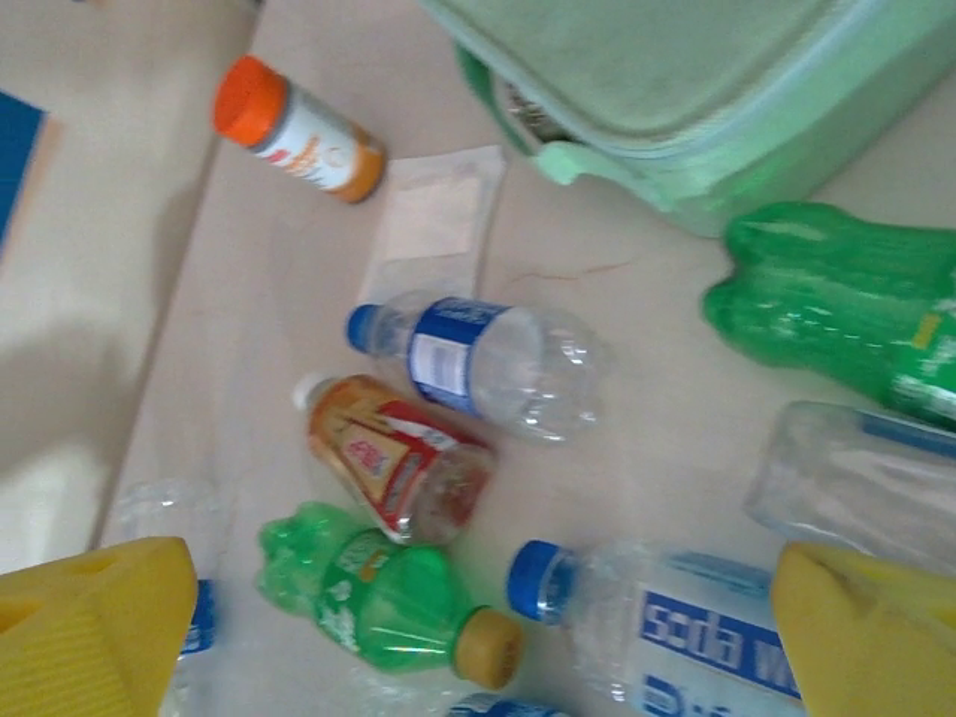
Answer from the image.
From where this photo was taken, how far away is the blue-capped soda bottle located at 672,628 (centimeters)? 19.3
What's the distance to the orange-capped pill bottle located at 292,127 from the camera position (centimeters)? 36.1
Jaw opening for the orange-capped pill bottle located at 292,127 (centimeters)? 5.0
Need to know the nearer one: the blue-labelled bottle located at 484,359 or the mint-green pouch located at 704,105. mint-green pouch
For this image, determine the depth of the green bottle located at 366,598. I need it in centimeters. 26.9
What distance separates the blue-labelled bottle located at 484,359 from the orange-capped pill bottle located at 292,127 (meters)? 0.210
